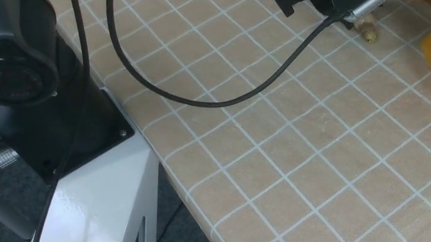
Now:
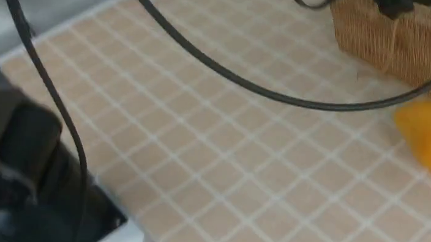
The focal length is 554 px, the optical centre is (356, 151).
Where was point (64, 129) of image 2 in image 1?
[71, 26]
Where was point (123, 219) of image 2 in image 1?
[130, 131]
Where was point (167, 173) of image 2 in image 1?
[177, 87]
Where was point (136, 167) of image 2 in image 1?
[146, 77]
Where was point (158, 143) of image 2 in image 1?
[170, 52]
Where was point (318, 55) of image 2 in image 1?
out of view
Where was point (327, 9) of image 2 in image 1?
out of view
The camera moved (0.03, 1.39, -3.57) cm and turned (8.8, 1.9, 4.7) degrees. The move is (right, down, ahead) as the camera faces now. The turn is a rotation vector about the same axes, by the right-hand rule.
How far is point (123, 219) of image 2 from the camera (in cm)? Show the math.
Same point in image 1: (130, 131)
Lens distortion: small
Without the rotation = (130, 131) rotated by (-8.8, -1.9, -4.7) degrees = (109, 237)
Parallax in y = 237 - 219 = 18 px
Pixels from centre = 237 - 151 = 86 px
Depth = (focal length × move down - pixels from centre × move ahead) / parallax = (554 × 1.39 - 86 × (-3.57)) / 18 = (770.06 - (-307.02)) / 18 = 1077.08 / 18 = 59.8 cm
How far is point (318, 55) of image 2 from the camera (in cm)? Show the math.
Same point in image 1: out of view, so can't triangulate
Depth by eye ≈ 73.3 cm
